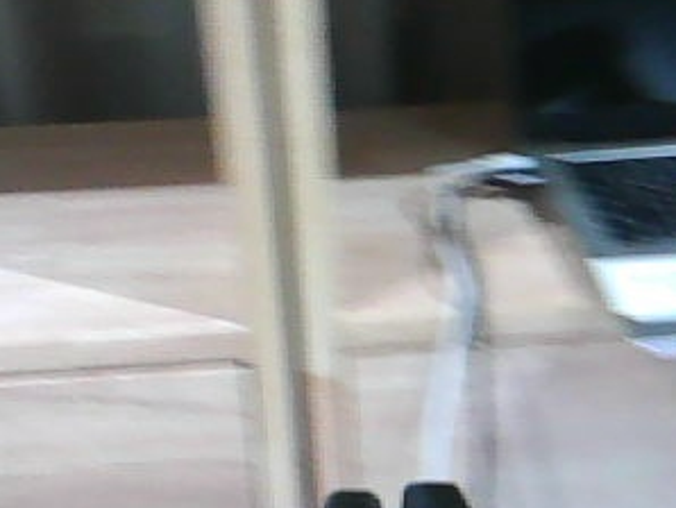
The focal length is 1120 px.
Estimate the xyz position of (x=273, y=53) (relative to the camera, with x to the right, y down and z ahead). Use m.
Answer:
(-0.026, -0.081, 0.457)

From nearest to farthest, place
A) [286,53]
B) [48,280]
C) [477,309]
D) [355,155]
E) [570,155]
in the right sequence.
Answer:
[286,53] → [477,309] → [48,280] → [570,155] → [355,155]

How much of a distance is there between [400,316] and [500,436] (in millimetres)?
79

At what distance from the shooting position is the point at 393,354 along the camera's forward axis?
1.704 feet

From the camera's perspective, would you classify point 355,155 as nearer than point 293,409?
No

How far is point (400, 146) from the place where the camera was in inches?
28.49

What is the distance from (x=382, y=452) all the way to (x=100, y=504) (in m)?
0.139

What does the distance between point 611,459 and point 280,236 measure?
20.3 cm

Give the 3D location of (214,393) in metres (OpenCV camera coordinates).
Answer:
(-0.057, 0.065, 0.522)

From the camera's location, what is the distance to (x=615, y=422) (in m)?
0.540

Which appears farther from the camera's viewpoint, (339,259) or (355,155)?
(355,155)

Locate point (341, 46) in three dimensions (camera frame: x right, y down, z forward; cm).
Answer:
(0.3, -15.0, 81.5)

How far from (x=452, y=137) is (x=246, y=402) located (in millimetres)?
283

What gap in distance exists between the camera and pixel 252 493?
54.7 centimetres

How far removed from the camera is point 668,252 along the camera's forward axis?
20.75 inches

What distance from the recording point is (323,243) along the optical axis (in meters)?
0.497

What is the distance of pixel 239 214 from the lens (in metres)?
0.483

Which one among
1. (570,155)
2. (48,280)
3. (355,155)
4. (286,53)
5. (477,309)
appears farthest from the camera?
(355,155)

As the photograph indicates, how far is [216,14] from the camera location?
17.63 inches

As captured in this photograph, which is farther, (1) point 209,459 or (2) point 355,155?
(2) point 355,155

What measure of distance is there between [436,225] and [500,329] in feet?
0.340

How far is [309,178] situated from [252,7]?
0.249 ft

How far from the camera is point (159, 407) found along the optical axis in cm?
52.5
